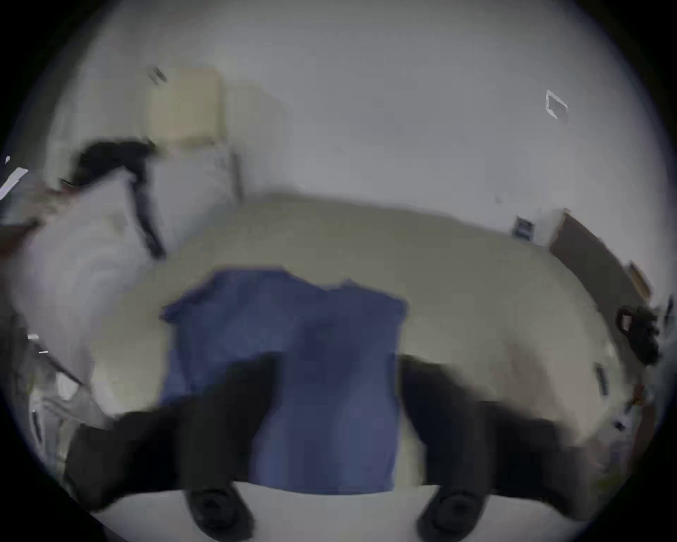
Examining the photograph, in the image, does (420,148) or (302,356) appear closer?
(302,356)

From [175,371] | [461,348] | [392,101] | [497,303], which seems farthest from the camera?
[392,101]

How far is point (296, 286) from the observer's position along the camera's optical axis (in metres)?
0.455

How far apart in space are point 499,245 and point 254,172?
1422mm

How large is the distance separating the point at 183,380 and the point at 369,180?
3.646ft

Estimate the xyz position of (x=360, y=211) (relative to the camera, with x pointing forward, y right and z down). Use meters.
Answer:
(0.868, 0.095, -0.268)

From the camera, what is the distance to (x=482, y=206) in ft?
3.126

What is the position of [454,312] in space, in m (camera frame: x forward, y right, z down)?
(0.433, 0.282, 0.100)

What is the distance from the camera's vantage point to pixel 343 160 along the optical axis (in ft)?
3.159

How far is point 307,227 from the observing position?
70.0cm

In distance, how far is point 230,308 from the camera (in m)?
0.387

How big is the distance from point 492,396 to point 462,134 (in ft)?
3.678

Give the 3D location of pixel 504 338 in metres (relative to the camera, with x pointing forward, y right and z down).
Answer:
(0.374, 0.417, 0.169)

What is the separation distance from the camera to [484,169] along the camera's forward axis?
2.696 feet

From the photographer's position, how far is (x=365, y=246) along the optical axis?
63.0 cm

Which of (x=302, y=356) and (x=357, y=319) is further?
(x=357, y=319)

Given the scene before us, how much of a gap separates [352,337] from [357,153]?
0.932 meters

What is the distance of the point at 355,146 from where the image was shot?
0.908 metres

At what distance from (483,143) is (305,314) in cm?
119.0

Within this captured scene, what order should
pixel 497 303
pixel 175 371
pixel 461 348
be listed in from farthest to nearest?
pixel 497 303 > pixel 461 348 > pixel 175 371

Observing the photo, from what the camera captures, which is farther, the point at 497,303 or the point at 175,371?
the point at 497,303

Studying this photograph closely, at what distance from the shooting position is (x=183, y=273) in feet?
1.509

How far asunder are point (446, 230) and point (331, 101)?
0.855 meters
